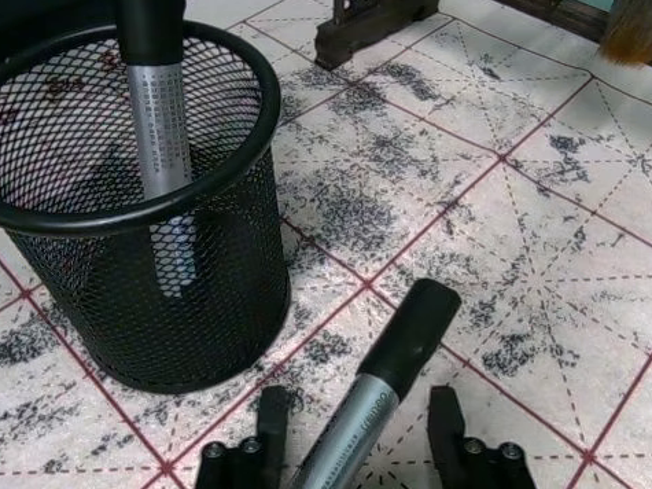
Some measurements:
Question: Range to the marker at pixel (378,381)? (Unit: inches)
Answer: 7.2 inches from the camera.

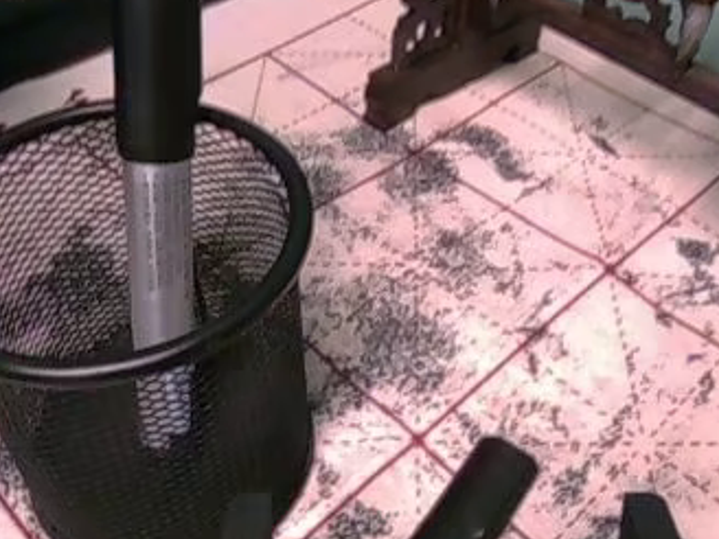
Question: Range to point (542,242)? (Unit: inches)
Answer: 12.8 inches from the camera.

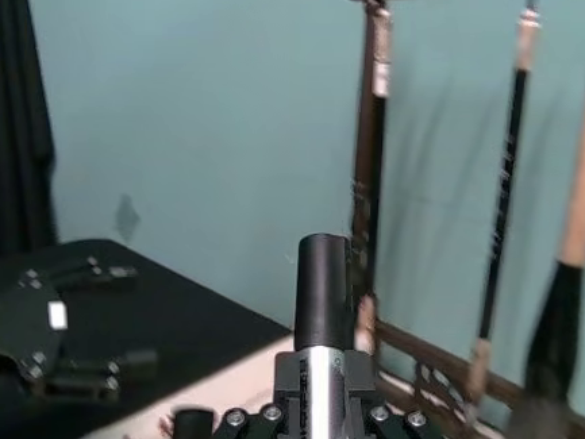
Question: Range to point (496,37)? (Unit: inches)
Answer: 14.9 inches from the camera.

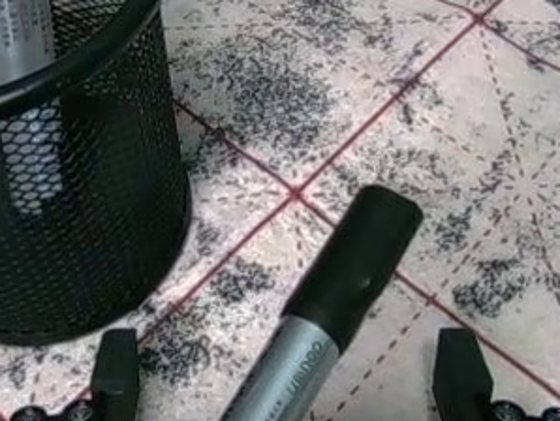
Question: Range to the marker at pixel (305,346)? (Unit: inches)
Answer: 7.4 inches from the camera.

